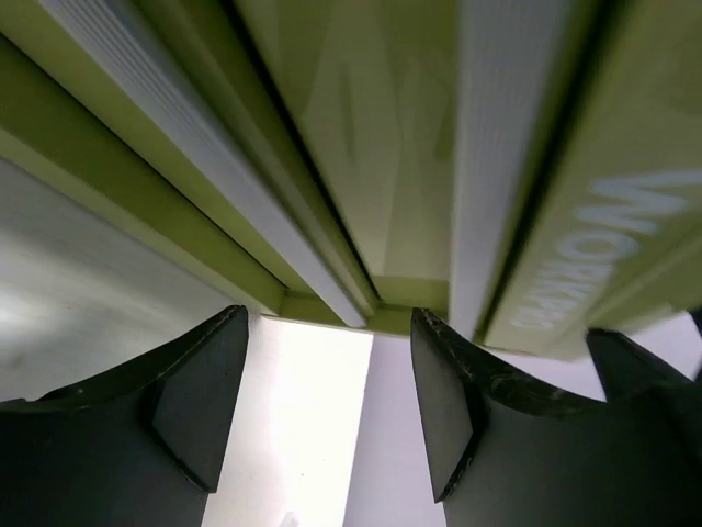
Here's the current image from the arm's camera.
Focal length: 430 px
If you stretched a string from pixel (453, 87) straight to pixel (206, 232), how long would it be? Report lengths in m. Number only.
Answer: 0.142
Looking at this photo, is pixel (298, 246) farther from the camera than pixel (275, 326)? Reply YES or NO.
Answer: NO
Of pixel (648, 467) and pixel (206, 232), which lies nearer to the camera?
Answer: pixel (648, 467)
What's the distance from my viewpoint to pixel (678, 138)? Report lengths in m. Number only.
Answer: 0.069
